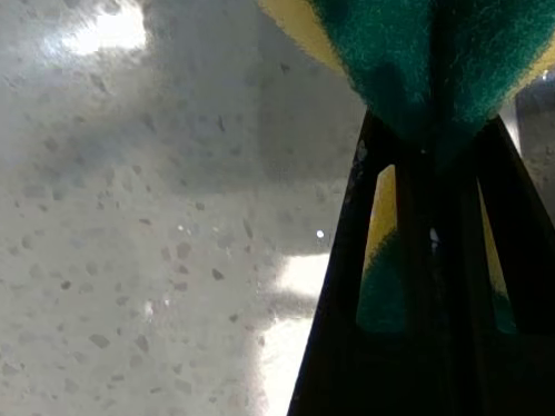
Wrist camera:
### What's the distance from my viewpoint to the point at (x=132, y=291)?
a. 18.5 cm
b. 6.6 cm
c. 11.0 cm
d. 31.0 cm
a. 18.5 cm

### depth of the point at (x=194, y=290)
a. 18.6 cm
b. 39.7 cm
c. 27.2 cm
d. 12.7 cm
a. 18.6 cm

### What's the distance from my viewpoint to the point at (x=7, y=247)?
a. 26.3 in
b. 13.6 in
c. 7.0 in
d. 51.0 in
c. 7.0 in

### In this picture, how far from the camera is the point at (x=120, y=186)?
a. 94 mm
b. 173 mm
b. 173 mm

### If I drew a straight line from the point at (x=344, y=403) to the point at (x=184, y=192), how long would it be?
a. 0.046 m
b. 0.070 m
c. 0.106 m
c. 0.106 m

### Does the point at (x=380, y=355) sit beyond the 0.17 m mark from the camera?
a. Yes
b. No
b. No

